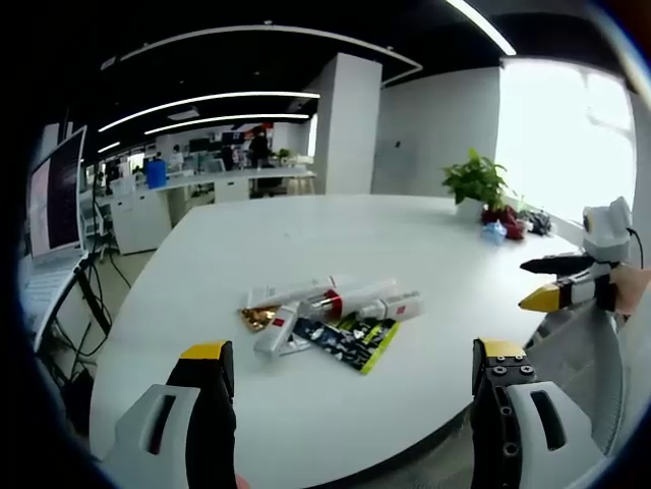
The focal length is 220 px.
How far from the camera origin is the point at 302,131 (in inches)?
210.23

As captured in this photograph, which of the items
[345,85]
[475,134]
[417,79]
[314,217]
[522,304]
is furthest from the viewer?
[417,79]

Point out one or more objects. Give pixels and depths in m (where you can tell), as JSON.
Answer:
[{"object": "monitor", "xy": [56, 194]}, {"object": "skincare tubes", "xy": [336, 304], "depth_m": 0.317}, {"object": "wide white table", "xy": [305, 234], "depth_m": 0.643}, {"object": "potted plant", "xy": [476, 183], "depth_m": 0.810}]

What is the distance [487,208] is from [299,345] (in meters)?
1.073

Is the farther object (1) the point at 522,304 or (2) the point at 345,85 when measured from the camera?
(2) the point at 345,85

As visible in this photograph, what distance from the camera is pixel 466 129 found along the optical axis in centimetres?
196.6

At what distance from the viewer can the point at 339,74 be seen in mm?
2064

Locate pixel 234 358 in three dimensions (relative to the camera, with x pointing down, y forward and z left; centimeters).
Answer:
(14.5, 23.6, 15.2)

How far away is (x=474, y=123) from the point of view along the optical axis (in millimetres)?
1846

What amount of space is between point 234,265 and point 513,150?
251.5 cm

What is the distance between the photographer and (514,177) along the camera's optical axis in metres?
1.635

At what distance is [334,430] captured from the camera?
167 mm

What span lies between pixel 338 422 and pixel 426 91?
3416 mm

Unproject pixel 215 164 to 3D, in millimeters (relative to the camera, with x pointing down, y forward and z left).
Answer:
(-1382, 2774, 2115)

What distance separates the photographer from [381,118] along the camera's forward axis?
3.202 m

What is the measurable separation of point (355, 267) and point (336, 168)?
2.495m

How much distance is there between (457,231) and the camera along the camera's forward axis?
2.648 feet

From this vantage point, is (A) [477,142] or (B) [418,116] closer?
(A) [477,142]
